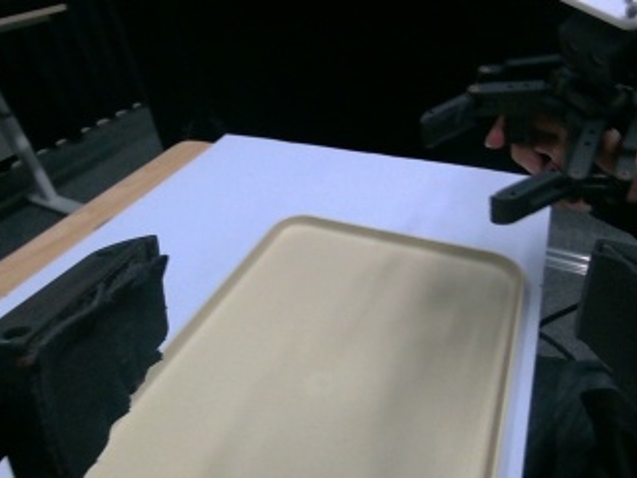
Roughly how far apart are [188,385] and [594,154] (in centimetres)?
32.9

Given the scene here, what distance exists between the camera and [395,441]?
0.971 feet

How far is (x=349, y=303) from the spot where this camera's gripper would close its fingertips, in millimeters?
293

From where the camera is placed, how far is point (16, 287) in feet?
1.513

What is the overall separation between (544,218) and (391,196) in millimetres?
178

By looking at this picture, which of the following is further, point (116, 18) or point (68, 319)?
point (116, 18)

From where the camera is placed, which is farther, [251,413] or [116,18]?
[116,18]

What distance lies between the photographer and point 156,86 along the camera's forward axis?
143.1 centimetres

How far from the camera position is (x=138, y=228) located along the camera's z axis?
0.534 meters

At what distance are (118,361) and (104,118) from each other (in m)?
2.615

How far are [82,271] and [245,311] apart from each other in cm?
33.5

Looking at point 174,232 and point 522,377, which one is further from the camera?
point 174,232

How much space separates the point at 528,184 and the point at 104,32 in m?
2.527

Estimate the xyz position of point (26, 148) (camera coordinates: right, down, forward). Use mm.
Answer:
(-1065, -331, 1600)

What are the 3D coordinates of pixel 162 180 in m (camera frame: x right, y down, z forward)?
(-0.234, -0.088, 0.655)

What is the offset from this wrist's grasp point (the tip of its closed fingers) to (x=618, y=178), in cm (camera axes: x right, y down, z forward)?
(15.6, -4.2, 12.4)

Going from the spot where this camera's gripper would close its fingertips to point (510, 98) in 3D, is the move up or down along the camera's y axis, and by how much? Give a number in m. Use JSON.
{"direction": "up", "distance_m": 0.104}

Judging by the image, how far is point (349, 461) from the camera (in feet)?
0.946

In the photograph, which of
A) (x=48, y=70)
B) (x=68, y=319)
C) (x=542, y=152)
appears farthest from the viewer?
(x=48, y=70)

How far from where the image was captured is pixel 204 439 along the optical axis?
309mm

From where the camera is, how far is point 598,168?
0.846 ft

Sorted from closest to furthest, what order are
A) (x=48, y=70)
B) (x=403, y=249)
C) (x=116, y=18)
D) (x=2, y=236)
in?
1. (x=403, y=249)
2. (x=2, y=236)
3. (x=48, y=70)
4. (x=116, y=18)

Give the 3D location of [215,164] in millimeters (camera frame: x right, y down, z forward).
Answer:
(-153, -112, 652)

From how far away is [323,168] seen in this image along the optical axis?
612mm

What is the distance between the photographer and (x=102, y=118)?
2338 millimetres

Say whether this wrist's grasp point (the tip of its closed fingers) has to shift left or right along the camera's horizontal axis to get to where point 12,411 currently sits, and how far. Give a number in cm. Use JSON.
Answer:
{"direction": "left", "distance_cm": 5.4}

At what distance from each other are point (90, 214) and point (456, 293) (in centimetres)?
48.6
